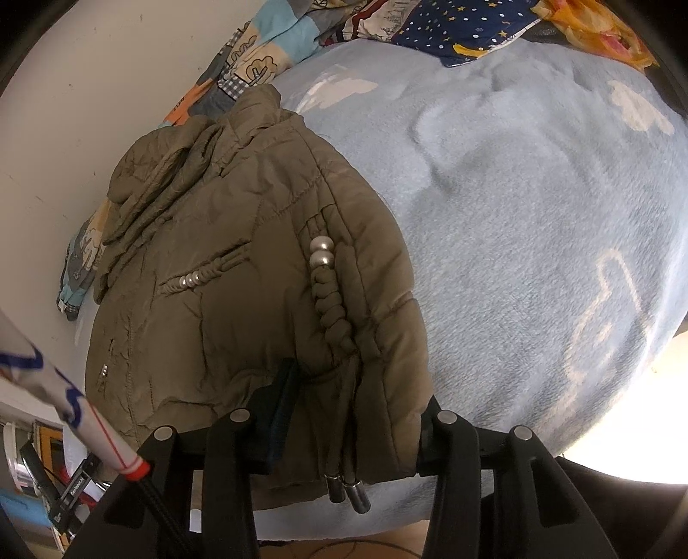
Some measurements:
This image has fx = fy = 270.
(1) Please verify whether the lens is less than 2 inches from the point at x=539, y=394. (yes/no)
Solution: no
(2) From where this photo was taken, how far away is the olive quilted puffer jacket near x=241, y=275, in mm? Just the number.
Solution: 152
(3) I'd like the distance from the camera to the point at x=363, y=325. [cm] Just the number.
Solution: 9.7
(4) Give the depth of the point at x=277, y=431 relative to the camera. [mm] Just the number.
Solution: 74
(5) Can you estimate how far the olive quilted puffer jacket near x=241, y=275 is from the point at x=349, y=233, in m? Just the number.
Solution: 0.076
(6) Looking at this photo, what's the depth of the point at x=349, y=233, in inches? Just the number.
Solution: 4.5
